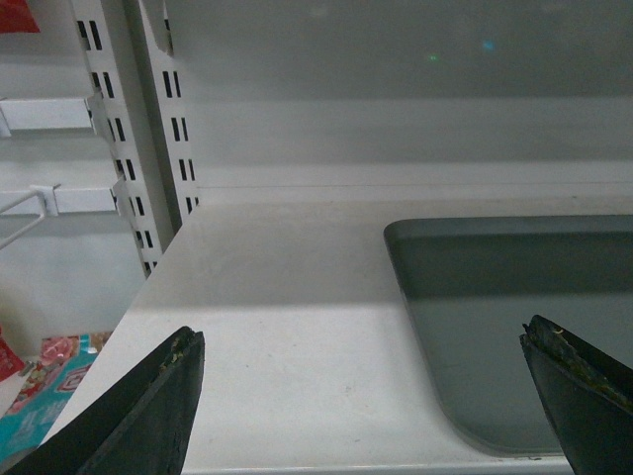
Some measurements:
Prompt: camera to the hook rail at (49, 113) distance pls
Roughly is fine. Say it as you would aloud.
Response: Forty-two centimetres

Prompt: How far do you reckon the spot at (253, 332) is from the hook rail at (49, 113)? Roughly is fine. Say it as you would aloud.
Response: Thirty-four centimetres

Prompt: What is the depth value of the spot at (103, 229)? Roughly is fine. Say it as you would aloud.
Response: Fifty-one centimetres

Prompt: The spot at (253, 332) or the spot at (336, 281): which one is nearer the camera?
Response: The spot at (253, 332)

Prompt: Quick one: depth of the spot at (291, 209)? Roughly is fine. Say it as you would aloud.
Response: Forty-nine centimetres

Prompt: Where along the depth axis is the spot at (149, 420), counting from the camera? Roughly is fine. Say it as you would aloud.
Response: Seven centimetres

